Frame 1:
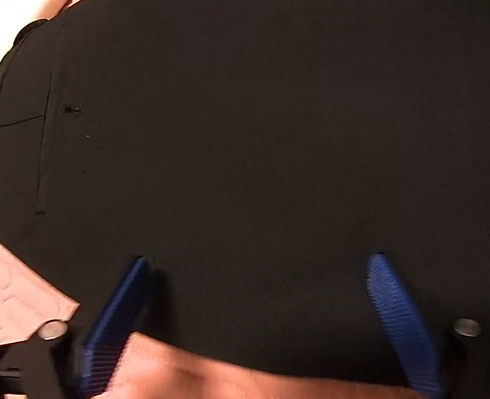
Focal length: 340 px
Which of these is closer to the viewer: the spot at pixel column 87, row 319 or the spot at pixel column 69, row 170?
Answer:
the spot at pixel column 87, row 319
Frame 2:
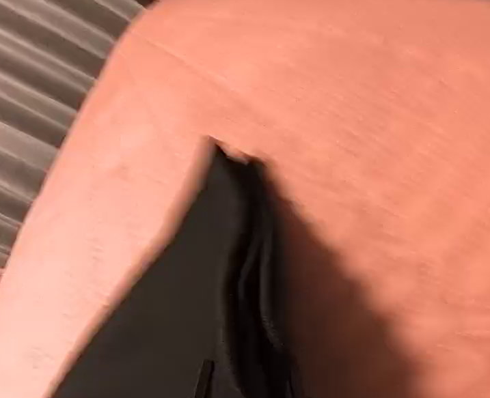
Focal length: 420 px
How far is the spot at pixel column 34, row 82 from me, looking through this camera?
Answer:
approximately 1535 mm
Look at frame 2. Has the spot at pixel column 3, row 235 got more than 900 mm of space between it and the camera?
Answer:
yes
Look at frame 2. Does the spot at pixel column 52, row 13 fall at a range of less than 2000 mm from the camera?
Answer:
yes
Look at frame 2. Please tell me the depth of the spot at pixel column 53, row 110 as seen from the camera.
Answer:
approximately 1607 mm
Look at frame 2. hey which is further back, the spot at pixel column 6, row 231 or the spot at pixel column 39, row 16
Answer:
the spot at pixel column 6, row 231
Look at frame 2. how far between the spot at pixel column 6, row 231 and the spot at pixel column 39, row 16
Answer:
approximately 998 mm
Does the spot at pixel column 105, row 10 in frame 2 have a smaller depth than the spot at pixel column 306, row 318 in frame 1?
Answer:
no
